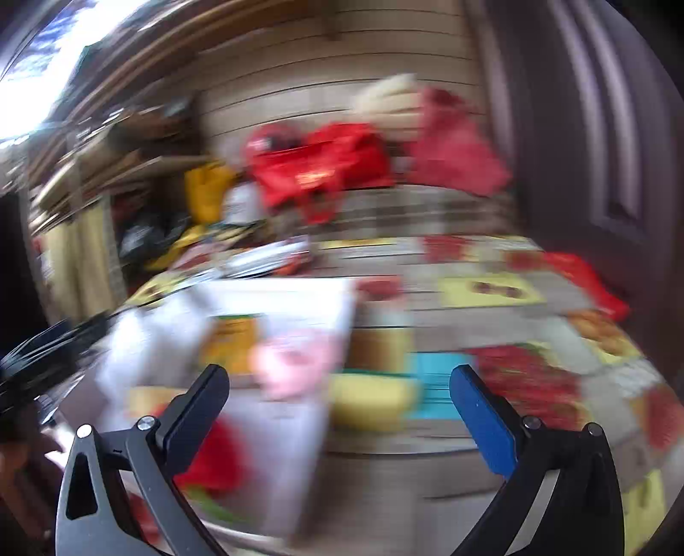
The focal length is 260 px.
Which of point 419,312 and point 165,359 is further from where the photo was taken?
point 419,312

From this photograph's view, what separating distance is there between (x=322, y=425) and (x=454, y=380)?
0.335 feet

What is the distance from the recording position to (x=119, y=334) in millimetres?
187

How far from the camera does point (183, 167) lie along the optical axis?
2.900 feet

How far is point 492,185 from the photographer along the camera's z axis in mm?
572

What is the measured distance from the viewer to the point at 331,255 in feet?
1.799

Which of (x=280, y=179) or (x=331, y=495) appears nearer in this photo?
(x=331, y=495)

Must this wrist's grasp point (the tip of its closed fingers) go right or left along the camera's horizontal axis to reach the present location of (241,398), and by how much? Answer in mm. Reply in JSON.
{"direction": "left", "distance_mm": 88}

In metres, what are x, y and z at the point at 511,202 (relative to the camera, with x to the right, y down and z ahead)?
(0.479, -0.243, 0.594)

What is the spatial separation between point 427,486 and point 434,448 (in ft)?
0.104

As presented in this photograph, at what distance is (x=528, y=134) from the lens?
0.510 meters

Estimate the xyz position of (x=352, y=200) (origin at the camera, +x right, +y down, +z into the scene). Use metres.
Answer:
(0.037, -0.249, 0.717)

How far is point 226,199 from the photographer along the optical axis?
0.892 meters

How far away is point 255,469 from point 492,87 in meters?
1.081

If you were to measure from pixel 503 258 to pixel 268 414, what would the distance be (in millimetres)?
486

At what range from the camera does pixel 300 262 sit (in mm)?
488

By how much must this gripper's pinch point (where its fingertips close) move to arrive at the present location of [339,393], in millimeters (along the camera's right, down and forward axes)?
(-1, 34, 39)

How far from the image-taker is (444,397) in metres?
0.165

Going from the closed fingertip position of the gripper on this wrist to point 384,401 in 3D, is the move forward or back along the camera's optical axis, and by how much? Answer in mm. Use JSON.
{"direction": "forward", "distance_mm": 28}

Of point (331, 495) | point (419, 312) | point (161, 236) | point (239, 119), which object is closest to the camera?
point (331, 495)

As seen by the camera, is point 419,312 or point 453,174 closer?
point 419,312

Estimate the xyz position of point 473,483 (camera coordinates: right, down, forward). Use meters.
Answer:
(0.088, 0.126, 0.120)

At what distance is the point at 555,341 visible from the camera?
22.0cm

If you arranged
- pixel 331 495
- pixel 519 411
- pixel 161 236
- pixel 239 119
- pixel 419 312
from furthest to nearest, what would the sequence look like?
pixel 239 119 → pixel 161 236 → pixel 419 312 → pixel 519 411 → pixel 331 495

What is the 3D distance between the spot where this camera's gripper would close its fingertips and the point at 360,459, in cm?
8.6

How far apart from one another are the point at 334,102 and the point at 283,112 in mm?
222

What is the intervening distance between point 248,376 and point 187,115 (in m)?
1.234
